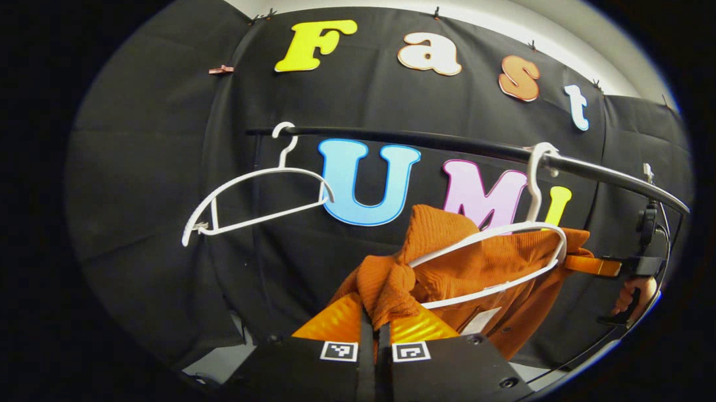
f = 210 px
Please report the distance between the lens and the black rail located at x=469, y=145. In inches, please. Digits only. -> 7.2
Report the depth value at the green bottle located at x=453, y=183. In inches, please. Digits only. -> Green bottle not found.
